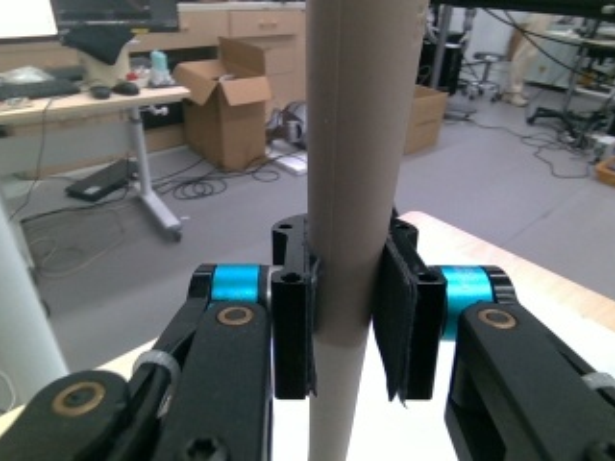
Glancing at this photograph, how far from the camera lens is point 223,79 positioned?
2.219 m

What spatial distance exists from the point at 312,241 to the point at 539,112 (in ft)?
13.759

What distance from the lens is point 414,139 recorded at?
2.804 metres

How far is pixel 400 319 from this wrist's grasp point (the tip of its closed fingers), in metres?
0.035

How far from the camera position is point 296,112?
2.650m

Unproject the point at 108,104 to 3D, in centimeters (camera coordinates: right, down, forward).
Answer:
(-66.0, -41.7, 136.5)

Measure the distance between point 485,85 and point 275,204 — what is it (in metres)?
3.277

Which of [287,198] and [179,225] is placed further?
[287,198]

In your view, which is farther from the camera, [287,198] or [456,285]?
[287,198]

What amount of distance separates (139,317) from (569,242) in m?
1.923

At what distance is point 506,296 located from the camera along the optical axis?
0.080 m

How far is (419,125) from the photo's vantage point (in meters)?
2.779

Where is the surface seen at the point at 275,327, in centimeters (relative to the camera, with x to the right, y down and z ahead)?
(-0.6, 1.9, 8.1)

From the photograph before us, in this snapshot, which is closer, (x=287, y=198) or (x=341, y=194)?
(x=341, y=194)

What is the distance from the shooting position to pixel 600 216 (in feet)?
7.299

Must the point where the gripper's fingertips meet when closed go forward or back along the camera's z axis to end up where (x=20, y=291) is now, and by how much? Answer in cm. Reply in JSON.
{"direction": "forward", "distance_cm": 2.8}

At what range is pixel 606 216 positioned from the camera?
7.310 ft

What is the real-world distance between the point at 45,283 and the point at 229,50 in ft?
5.528

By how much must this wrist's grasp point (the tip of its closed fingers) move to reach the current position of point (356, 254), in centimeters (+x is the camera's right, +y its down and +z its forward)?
(0.3, -0.2, -2.4)

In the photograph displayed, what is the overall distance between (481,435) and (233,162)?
8.066 ft

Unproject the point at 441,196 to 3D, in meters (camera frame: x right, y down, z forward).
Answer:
(0.745, -0.188, 2.347)

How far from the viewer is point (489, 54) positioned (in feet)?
14.229

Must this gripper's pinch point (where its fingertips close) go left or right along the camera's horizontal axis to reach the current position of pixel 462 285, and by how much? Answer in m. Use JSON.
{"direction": "right", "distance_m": 0.022}

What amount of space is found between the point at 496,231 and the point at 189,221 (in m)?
1.483

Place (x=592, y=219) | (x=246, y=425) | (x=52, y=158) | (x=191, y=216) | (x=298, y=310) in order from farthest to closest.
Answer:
(x=592, y=219) → (x=191, y=216) → (x=52, y=158) → (x=298, y=310) → (x=246, y=425)

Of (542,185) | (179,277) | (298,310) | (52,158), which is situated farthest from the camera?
(542,185)

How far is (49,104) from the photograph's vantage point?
4.229 ft
